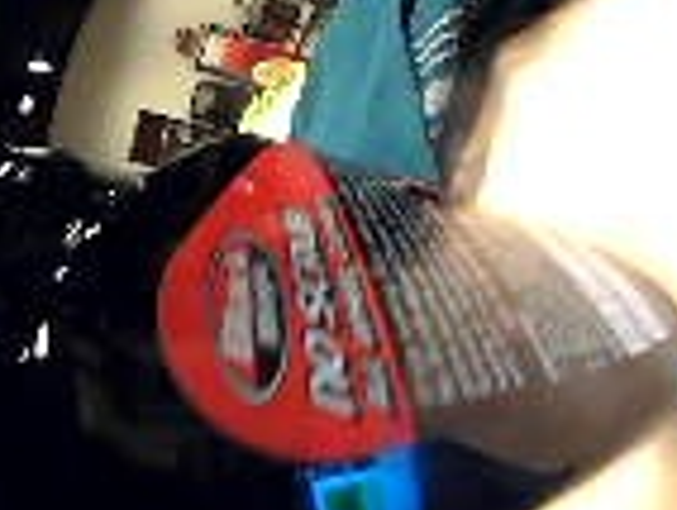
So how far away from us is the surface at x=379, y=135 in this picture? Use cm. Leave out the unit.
19.3
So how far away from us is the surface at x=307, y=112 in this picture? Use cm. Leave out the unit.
27.1
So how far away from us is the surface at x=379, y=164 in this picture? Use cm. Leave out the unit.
19.8
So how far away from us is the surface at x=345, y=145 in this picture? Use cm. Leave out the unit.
21.9
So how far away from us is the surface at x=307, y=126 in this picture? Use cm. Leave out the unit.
26.9
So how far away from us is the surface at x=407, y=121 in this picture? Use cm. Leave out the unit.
17.6
